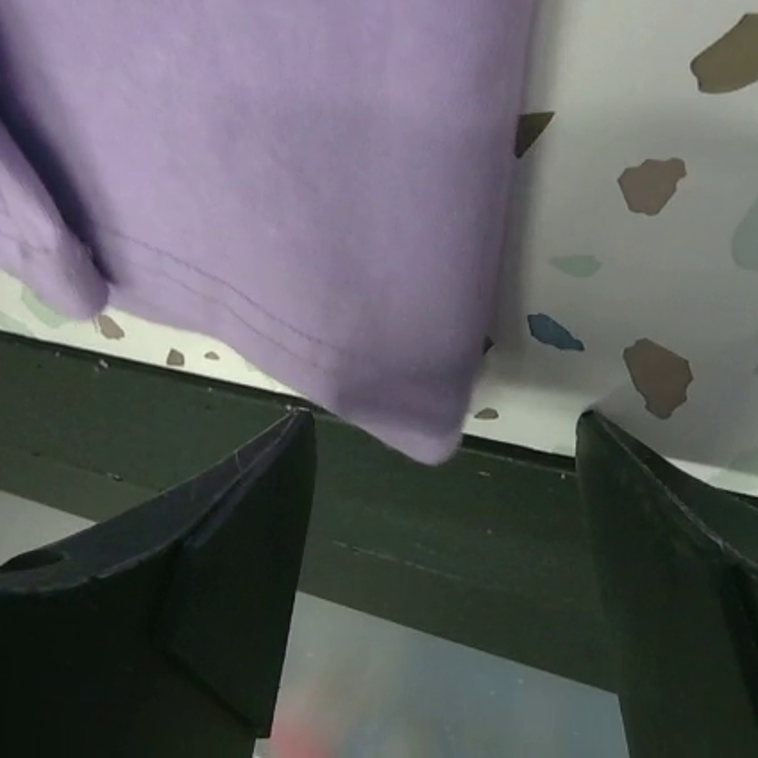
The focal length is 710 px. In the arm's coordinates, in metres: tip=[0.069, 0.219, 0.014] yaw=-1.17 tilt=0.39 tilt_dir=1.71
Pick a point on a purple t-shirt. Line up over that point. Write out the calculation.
Purple t-shirt: at (226, 118)
Going straight down, the gripper lands at: (445, 424)
Gap right in the picture ≈ -0.038 m
Gap up in the picture ≈ 0.063 m
Picture right, in the arm's axes = (cos(yaw), sin(yaw)) = (cos(-1.17), sin(-1.17)) = (0.390, -0.921)
Picture up, in the arm's axes = (-sin(yaw), cos(yaw)) = (0.921, 0.390)
Move = gap right × picture right + gap up × picture up = -0.038 × (0.390, -0.921) + 0.063 × (0.921, 0.390) = (0.043, 0.060) m
Target = tip + move = (0.069, 0.219) + (0.043, 0.060) = (0.112, 0.279) m
Length of the move = √(0.043² + 0.060²) = 0.074 m
Lined up before the move (within 0.02 m)? 0.074 ≥ 0.02, so no
